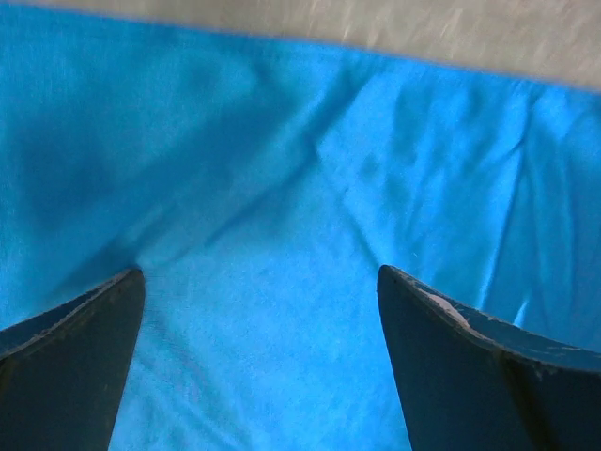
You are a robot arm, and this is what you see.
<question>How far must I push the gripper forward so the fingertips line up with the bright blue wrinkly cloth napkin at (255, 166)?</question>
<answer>around 3.8 cm</answer>
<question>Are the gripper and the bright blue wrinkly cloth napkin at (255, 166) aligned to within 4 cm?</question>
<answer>yep</answer>
